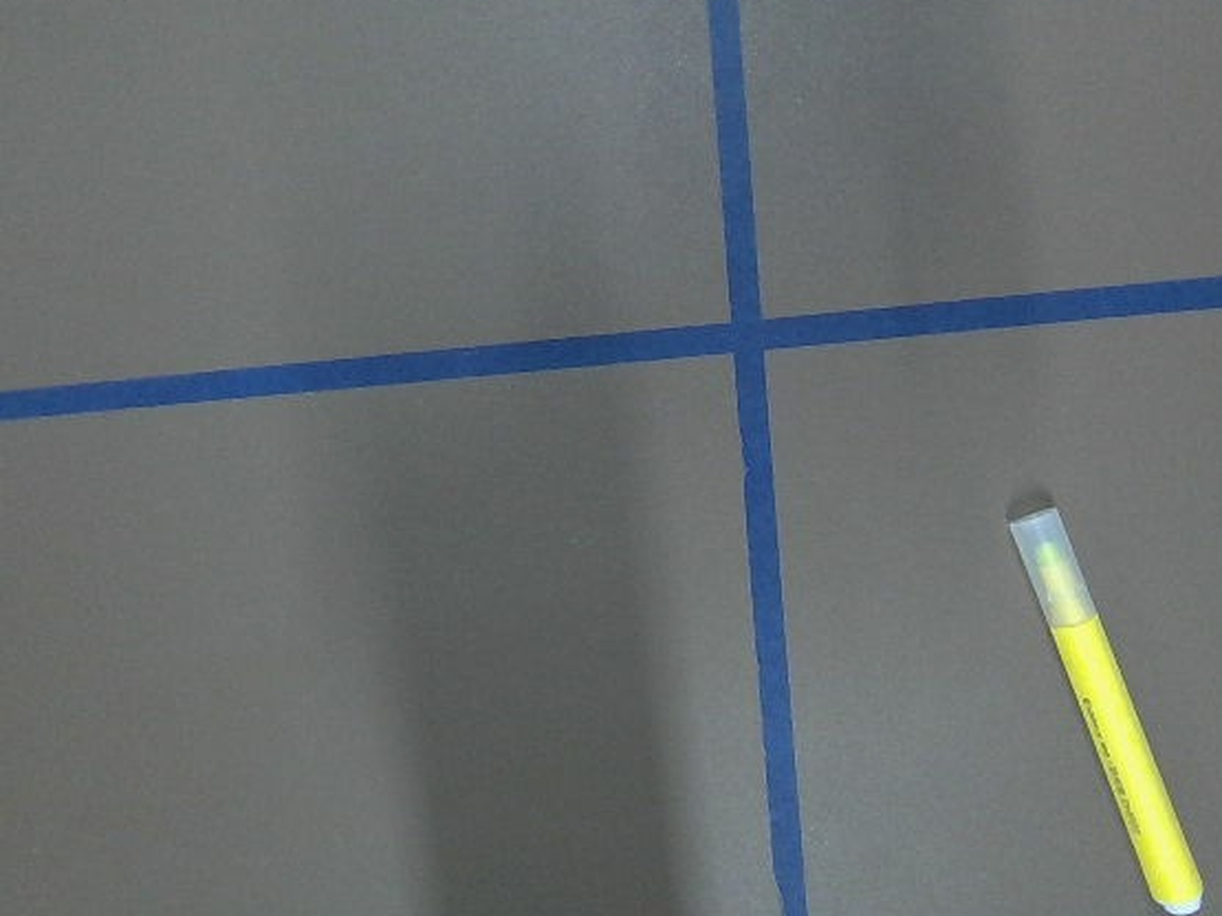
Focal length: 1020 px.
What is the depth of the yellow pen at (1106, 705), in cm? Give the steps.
Real size ≈ 13.4 cm
Opposite edges: (1031, 513), (1186, 911)
Size in the image = √((1186 − 1031)² + (911 − 513)²) = 427 px
Depth = focal length × real size / size in the image = 1020 × 13.4 / 427 = 32.0 cm
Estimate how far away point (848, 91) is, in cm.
32.8
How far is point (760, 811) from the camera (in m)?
0.340
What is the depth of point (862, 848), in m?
0.338
